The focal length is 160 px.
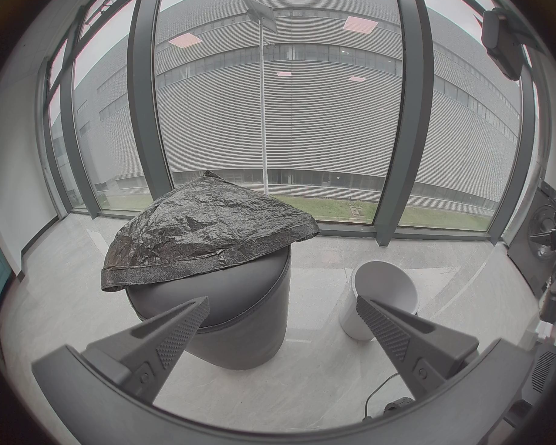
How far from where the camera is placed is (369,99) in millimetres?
567

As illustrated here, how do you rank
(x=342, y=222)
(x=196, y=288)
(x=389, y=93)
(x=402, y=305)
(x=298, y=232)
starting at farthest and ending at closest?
(x=342, y=222), (x=389, y=93), (x=402, y=305), (x=298, y=232), (x=196, y=288)

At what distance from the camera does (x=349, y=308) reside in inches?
17.40

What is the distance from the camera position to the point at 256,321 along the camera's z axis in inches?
7.75

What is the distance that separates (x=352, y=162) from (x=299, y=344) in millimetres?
870

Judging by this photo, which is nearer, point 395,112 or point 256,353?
point 256,353

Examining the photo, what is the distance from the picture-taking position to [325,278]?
2.323ft

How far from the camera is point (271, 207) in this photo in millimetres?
285

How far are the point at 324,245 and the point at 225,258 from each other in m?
0.77

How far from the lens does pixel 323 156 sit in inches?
30.38

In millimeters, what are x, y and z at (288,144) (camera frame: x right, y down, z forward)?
(52, -403, 760)

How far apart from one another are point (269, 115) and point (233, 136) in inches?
8.87

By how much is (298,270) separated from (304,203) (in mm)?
405

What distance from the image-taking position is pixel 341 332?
49.5cm

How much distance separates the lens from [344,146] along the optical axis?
28.57 inches

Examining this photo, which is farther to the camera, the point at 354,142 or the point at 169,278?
the point at 354,142

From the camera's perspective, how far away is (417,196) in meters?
0.79

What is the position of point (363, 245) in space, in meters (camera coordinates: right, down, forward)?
(0.515, 0.143, 0.877)

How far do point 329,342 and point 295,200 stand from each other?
0.74 meters

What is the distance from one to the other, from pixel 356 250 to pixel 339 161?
510mm

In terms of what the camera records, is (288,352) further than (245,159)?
No

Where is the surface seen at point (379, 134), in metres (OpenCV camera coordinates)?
(0.519, -0.452, 0.655)

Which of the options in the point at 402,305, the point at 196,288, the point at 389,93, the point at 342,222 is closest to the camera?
the point at 196,288
